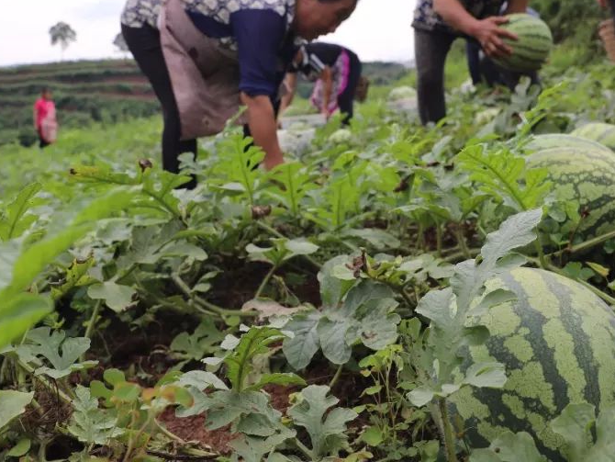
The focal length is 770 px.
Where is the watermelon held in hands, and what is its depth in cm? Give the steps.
Position in the image: (526, 45)
Edge pixels: (519, 73), (534, 16)
Apparent size = sqrt((534 - 519)^2 + (73 - 16)^2) = 59 px
Physical size ≈ 26.9 cm
Depth = focal length * physical size / apparent size = 770 * 26.9 / 59 = 351.1 cm
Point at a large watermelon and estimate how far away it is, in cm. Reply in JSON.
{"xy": [589, 185], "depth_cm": 183.2}
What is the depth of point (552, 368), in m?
1.391
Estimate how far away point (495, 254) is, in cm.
137.0
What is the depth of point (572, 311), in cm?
144.1
